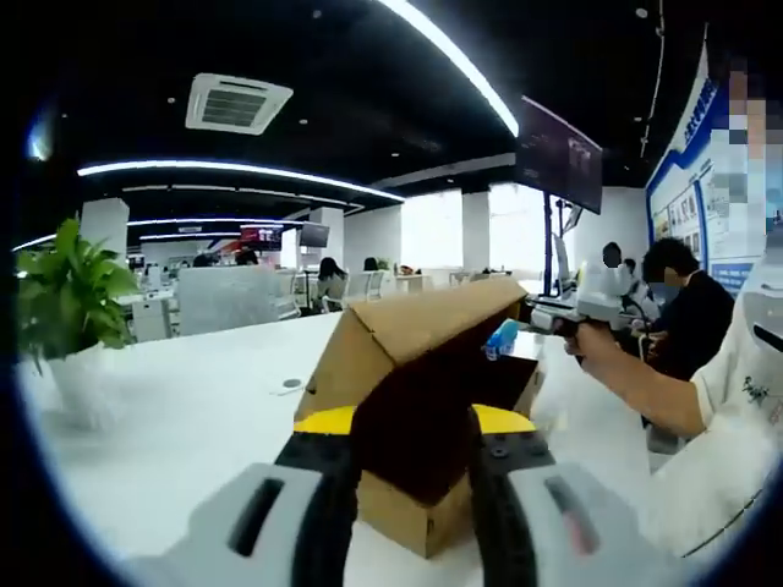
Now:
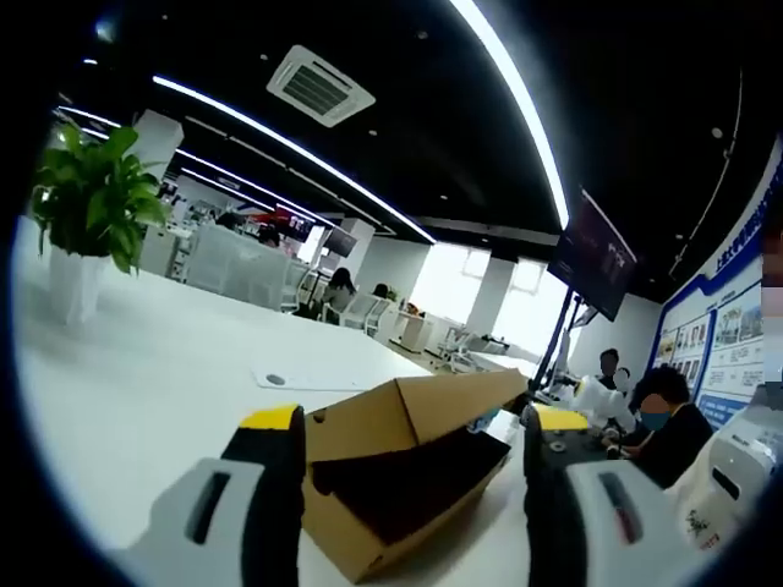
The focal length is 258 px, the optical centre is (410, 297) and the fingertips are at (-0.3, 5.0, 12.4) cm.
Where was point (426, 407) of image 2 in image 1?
[394, 326]
